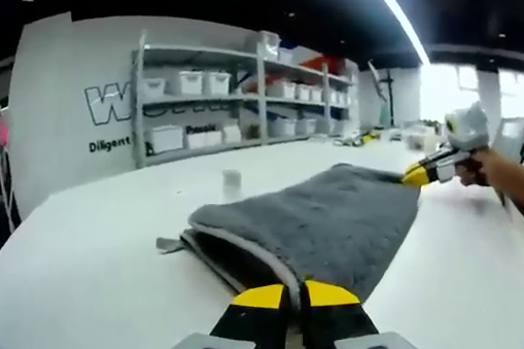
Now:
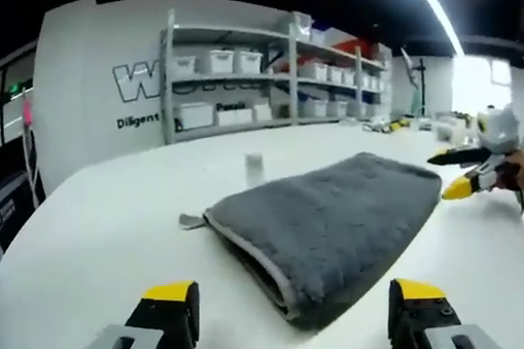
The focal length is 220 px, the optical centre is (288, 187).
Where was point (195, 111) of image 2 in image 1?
[165, 134]
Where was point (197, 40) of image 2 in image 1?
[167, 61]
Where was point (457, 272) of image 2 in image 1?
[450, 269]
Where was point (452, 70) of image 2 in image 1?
[419, 80]
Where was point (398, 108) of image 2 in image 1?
[367, 121]
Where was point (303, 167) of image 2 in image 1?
[278, 184]
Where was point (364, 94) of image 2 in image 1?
[333, 110]
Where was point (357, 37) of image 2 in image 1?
[324, 54]
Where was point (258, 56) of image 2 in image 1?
[227, 76]
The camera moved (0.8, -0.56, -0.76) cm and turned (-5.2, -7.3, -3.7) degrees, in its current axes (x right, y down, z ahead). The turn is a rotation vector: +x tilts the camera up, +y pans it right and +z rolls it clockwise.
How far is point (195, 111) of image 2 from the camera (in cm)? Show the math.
In image 1: (165, 134)
Lens distortion: too large to triangulate
Depth ~ 207.9 cm
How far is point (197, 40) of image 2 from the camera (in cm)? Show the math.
In image 1: (167, 61)
Lens distortion: too large to triangulate
Depth ~ 198.6 cm
